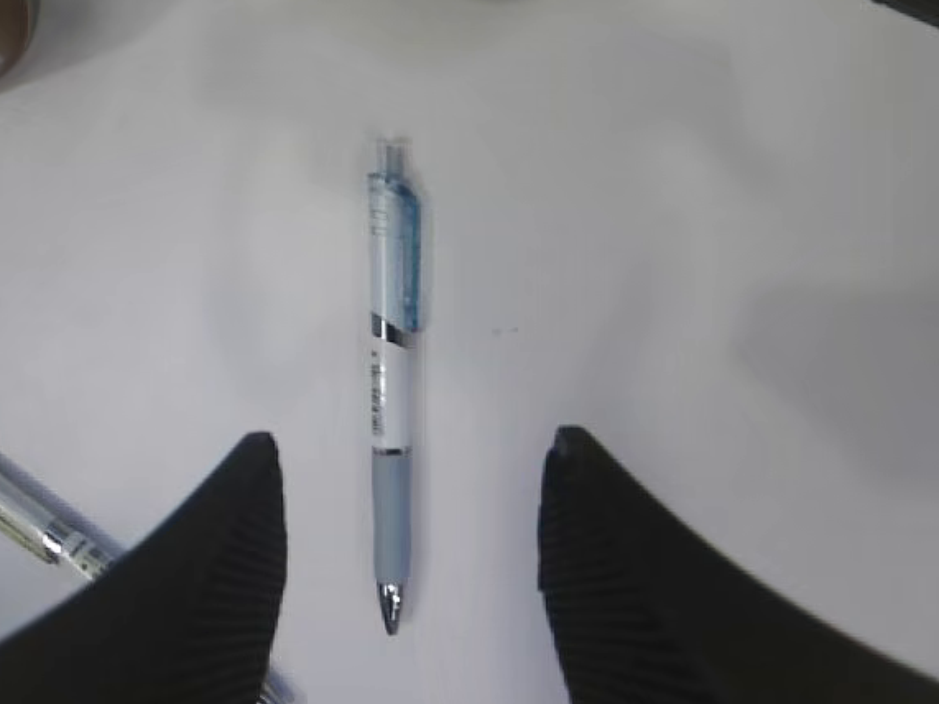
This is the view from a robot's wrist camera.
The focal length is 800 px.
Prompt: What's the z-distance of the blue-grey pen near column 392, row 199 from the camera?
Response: 248 mm from the camera.

